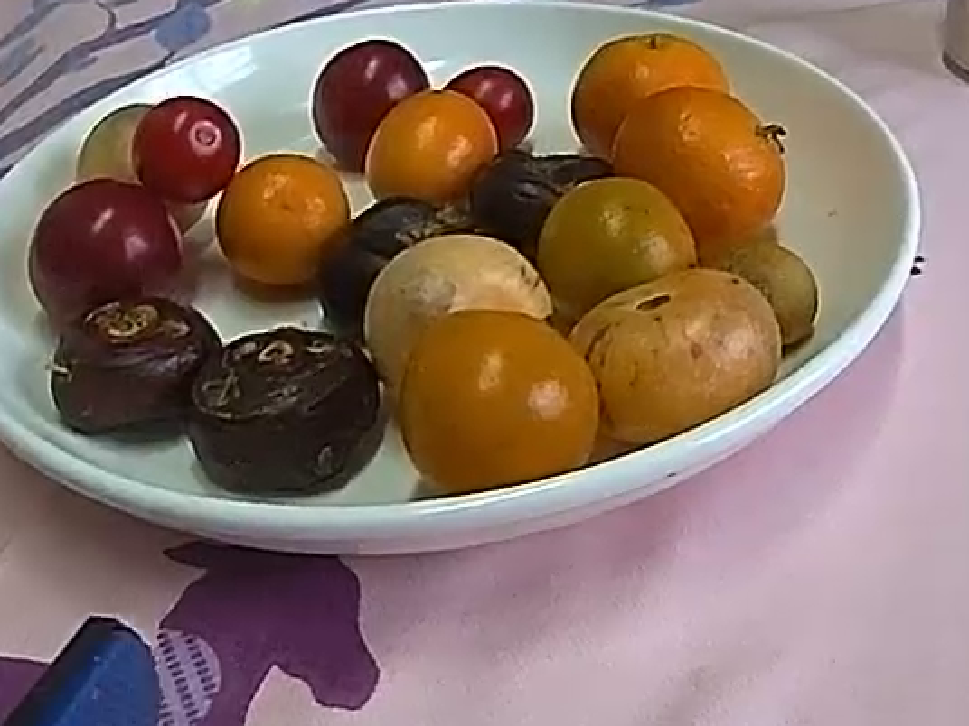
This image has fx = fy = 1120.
farther item, the orange seen at (494, 396) vs the white oval dish ... The white oval dish
the orange seen at (494, 396) span across ... 3.7 centimeters
